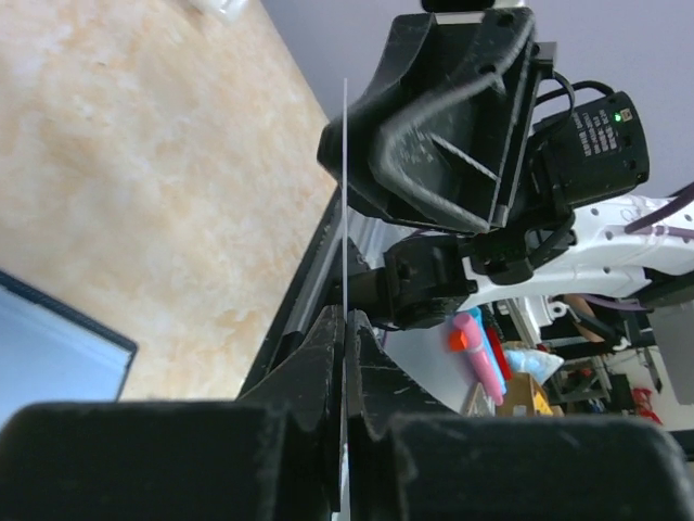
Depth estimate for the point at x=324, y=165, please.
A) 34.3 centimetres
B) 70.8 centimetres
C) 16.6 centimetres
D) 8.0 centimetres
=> C) 16.6 centimetres
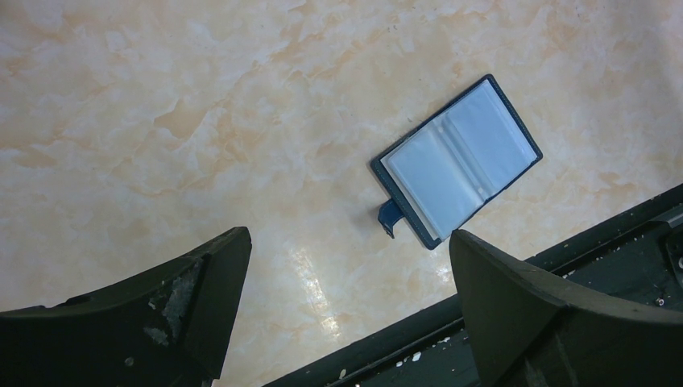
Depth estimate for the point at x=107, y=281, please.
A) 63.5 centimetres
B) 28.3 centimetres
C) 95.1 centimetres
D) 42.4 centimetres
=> B) 28.3 centimetres
